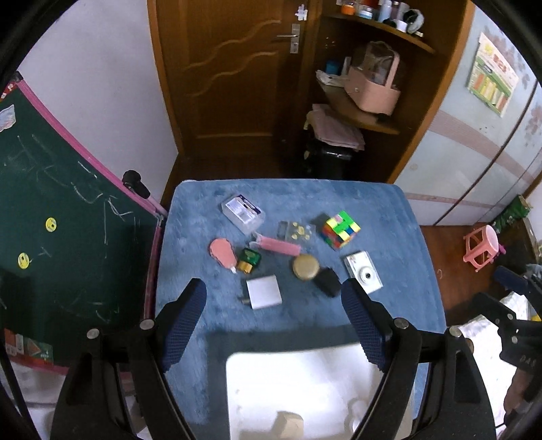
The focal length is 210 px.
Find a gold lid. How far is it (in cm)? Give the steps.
Position in the image: (305, 266)
Endpoints: (296, 257), (315, 276)
Size in pixels = √((315 − 296)² + (276 − 257)²) = 27 px
Physical size ≈ 5.3 cm
Depth = focal length × physical size / size in pixels = 210 × 5.3 / 27 = 41.2 cm
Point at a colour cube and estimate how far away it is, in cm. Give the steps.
Position in the image: (339, 229)
Endpoints: (326, 242), (351, 218)
Size in pixels = √((351 − 326)² + (242 − 218)²) = 35 px
Physical size ≈ 7.3 cm
Depth = focal length × physical size / size in pixels = 210 × 7.3 / 35 = 43.8 cm
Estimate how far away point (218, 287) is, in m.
0.379
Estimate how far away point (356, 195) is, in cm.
51.5
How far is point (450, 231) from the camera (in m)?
1.304
